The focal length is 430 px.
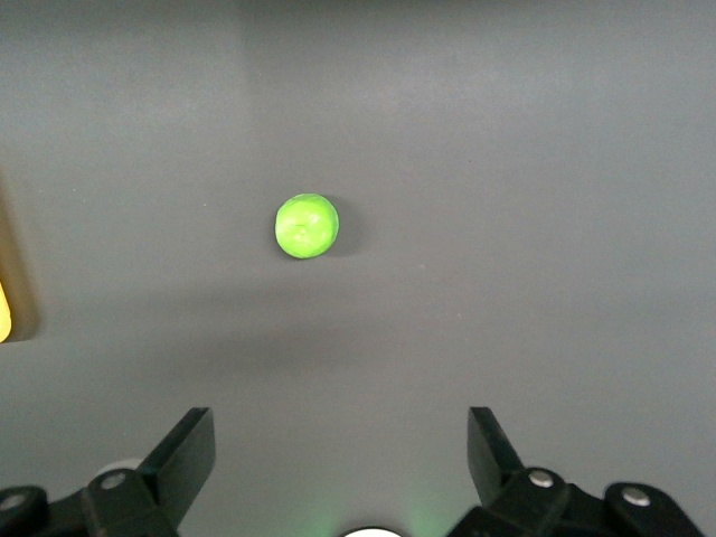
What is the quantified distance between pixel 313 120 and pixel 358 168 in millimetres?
79

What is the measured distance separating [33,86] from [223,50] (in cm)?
23.3

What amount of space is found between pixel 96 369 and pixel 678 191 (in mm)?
824

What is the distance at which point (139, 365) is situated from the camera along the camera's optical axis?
1.996 feet

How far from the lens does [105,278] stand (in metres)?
0.575

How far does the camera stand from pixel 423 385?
62.1cm

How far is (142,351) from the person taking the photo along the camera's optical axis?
60.3 cm

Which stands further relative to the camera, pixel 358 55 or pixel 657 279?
pixel 657 279

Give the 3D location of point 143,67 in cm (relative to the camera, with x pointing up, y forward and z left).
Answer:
(24.0, 50.9, 25.7)

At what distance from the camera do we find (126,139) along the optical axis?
0.529 m

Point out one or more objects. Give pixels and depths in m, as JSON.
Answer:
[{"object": "apple", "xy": [305, 225], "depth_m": 0.489}]

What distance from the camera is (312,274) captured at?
57.7 cm

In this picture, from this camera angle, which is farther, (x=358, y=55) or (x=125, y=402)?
(x=125, y=402)

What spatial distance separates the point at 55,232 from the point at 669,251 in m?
0.811

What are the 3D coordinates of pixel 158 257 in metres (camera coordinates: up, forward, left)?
(0.016, 0.568, 0.267)

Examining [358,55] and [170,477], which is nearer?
[170,477]

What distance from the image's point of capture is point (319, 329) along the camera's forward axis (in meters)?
0.597

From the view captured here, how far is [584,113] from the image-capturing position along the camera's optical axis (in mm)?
527
